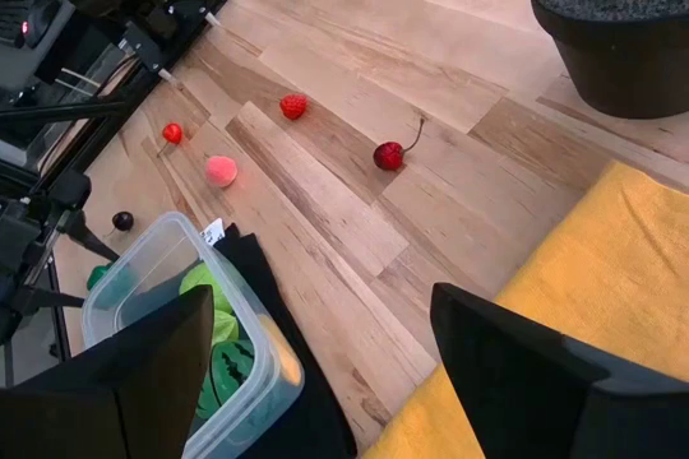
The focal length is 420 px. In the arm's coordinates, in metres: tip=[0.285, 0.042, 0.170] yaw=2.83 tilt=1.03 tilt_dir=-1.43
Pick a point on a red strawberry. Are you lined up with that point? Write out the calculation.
Red strawberry: at (294, 102)
Where the gripper would land, going straight down: (491, 390)
Offset right in the picture: about -0.116 m
Offset up in the picture: about 0.276 m
Picture right, in the arm's axes = (cos(yaw), sin(yaw)) = (cos(2.83), sin(2.83)) = (-0.952, 0.307)
Picture up, in the arm's axes = (-sin(yaw), cos(yaw)) = (-0.307, -0.952)
Move = offset right * picture right + offset up * picture up = -0.116 * (-0.952, 0.307) + 0.276 * (-0.307, -0.952) = (0.026, -0.298) m
Target = tip + move = (0.285, 0.042) + (0.026, -0.298) = (0.311, -0.256) m
Distance to move = sqrt(0.026^2 + (-0.298)^2) = 0.299 m
Lined up (within 0.02 m)? 0.299 >= 0.02, so no
